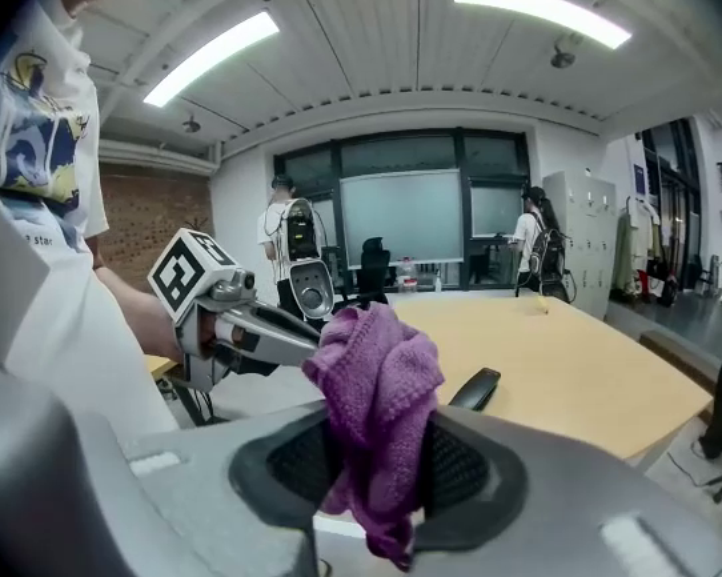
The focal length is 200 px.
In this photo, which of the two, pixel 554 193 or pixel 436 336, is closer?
pixel 436 336

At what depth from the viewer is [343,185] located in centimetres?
250.0

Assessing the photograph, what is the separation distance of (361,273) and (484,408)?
1964 mm

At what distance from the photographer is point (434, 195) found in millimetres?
2290

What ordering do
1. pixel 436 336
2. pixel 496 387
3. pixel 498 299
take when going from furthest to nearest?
pixel 498 299 → pixel 436 336 → pixel 496 387

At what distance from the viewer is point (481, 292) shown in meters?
2.31

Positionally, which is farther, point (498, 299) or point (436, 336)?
point (498, 299)

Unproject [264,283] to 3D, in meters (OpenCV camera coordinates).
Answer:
(-1.375, -0.089, 2.756)

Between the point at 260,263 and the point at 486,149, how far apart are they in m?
3.36

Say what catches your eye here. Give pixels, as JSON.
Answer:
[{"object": "purple cloth", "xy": [373, 383]}]

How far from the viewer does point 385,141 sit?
2.32 meters

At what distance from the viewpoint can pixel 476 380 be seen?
1.084ft

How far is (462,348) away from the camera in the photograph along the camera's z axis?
0.56 metres

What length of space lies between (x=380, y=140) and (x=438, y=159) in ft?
2.57

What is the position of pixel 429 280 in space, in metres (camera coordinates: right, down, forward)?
(0.894, -0.113, 2.532)

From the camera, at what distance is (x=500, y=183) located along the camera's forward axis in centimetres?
204.3

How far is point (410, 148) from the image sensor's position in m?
2.27

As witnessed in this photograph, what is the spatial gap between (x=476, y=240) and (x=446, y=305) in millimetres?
1789
